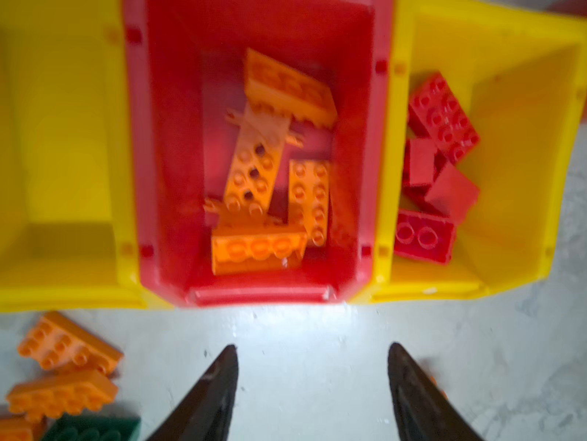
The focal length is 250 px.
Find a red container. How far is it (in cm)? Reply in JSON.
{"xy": [188, 39], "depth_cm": 14.8}
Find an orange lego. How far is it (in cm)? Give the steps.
Position in the image: (278, 86)
Endpoints: (245, 73), (337, 115)
Size in the image = √((337 − 245)² + (115 − 73)²) = 101 px
Physical size ≈ 6.3 cm
Depth = focal length × physical size ÷ size in the image = 250 × 6.3 ÷ 101 = 15.6 cm
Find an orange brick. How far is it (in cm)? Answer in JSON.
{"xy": [53, 395], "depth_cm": 18.8}
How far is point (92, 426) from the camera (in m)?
0.214
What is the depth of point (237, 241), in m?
0.162
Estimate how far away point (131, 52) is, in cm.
10.7
